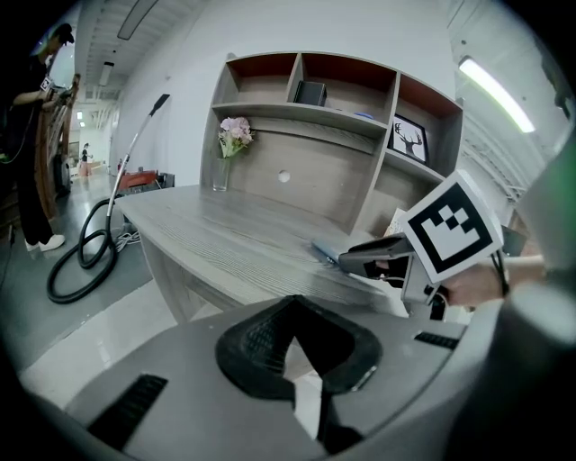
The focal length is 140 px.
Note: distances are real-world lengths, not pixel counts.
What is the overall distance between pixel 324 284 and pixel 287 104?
468 mm

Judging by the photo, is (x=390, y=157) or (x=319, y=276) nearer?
(x=319, y=276)

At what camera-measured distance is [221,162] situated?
1.552ft

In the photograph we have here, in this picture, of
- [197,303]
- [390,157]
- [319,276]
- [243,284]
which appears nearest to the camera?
[243,284]

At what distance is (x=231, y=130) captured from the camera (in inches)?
16.22

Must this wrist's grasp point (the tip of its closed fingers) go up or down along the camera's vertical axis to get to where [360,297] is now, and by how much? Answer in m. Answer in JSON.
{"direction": "down", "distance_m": 0.047}

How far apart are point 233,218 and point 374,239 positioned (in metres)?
0.462

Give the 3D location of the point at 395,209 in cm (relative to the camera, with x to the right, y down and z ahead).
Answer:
(40.2, -7.7, 44.3)

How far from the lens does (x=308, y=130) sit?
426 mm

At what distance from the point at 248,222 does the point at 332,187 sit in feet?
1.127

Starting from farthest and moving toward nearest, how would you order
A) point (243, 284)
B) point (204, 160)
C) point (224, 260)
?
point (204, 160), point (224, 260), point (243, 284)

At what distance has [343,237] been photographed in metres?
0.377

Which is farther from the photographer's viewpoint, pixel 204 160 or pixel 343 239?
pixel 204 160

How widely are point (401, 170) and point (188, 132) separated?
116.0cm

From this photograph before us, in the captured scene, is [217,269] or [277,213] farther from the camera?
[277,213]

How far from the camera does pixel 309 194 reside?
525mm

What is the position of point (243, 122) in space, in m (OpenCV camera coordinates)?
(-0.182, -0.416, 0.429)

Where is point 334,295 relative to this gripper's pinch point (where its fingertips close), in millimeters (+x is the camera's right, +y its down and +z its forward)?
(52, 37, 60)

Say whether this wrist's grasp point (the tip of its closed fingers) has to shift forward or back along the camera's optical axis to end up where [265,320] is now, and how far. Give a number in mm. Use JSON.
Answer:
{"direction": "back", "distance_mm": 42}

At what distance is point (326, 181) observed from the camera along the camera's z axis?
0.489m

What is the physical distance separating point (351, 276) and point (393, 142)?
1.343ft

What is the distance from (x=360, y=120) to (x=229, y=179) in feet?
1.883

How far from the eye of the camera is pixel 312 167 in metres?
0.486

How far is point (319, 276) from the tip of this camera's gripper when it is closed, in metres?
0.100

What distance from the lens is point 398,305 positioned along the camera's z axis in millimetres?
167

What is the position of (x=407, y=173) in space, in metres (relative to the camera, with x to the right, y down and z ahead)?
(0.424, -0.205, 0.383)

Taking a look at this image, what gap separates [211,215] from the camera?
0.298 m
